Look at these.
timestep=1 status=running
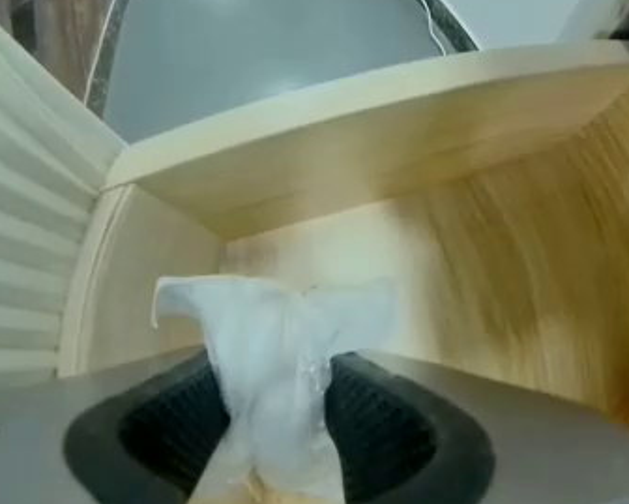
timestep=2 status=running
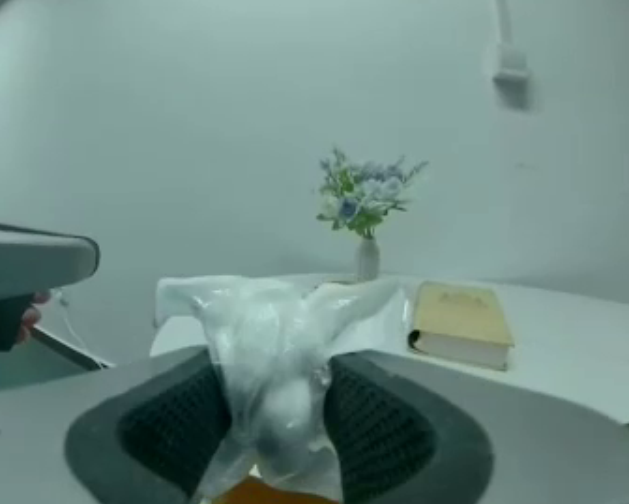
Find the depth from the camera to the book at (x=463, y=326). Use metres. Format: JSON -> {"answer_m": 0.434}
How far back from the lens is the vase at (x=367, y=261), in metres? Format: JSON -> {"answer_m": 0.640}
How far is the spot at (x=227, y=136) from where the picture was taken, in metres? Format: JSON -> {"answer_m": 0.757}
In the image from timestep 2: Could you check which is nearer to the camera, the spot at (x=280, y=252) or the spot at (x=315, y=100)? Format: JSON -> {"answer": "spot at (x=315, y=100)"}
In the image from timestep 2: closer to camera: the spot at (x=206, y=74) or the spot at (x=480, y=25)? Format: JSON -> {"answer": "spot at (x=480, y=25)"}
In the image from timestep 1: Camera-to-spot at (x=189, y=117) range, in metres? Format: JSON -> {"answer_m": 0.850}
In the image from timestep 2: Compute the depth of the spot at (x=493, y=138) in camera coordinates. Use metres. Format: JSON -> {"answer_m": 0.645}
